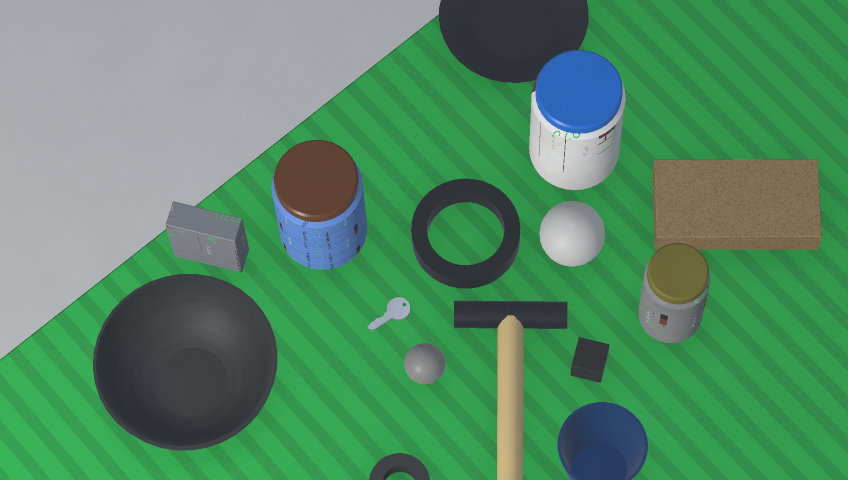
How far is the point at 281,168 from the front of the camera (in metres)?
2.539

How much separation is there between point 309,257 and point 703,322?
1.277 ft

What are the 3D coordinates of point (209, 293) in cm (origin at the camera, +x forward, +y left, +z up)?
(259.3, 20.7, -5.2)

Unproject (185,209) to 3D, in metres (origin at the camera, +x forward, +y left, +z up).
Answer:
(2.582, 0.229, 0.029)

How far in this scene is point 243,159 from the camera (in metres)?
3.411

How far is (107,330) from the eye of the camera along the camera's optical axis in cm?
256.4

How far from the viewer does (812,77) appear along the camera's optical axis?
271.4cm

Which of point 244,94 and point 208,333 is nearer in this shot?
point 208,333

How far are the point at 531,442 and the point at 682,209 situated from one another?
0.897 ft

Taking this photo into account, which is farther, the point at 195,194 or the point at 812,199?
the point at 195,194

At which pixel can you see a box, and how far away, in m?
(207, 236), 2.576 m

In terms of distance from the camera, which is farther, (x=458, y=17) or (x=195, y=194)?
(x=195, y=194)

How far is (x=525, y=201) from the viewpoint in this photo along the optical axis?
267.0cm

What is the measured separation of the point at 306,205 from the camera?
2.525m

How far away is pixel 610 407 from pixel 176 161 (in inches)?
41.66

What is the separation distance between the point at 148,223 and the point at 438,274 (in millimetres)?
843

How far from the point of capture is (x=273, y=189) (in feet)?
8.371

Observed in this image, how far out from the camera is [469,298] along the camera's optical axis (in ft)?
8.643
